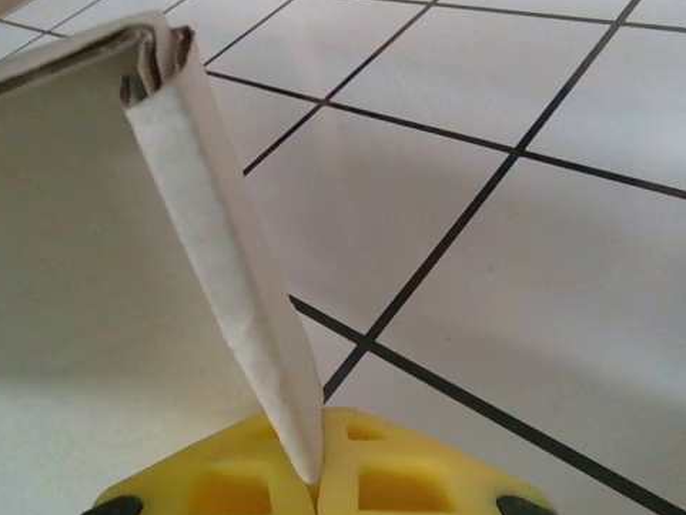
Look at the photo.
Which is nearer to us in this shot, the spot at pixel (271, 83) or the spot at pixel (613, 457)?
The nearer one is the spot at pixel (613, 457).
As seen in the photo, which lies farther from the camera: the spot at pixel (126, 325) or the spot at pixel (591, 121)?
The spot at pixel (591, 121) lies farther out.
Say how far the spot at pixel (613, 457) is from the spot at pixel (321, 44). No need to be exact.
They're about 252 mm apart.
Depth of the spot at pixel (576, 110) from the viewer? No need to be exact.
It's 230 mm away.
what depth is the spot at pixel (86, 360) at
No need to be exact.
It's 76 mm away.
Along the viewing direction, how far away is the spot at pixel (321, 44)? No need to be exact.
314 mm from the camera.
